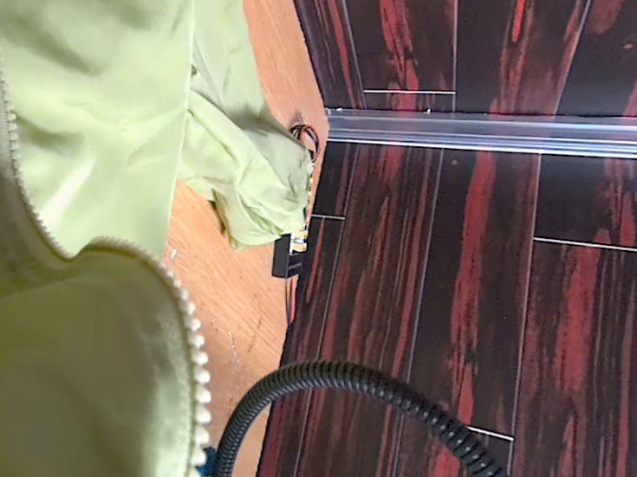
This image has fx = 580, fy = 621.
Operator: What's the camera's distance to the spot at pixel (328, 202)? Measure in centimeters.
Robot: ~87.7 cm
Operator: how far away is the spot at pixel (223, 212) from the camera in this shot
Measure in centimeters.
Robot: ~47.9 cm
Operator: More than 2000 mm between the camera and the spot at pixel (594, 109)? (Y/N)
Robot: N
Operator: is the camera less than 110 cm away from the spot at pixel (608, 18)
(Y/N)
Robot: Y
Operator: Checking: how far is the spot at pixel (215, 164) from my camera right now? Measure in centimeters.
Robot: ~40.4 cm
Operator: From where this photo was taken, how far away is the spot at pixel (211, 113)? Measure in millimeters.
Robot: ~378 mm
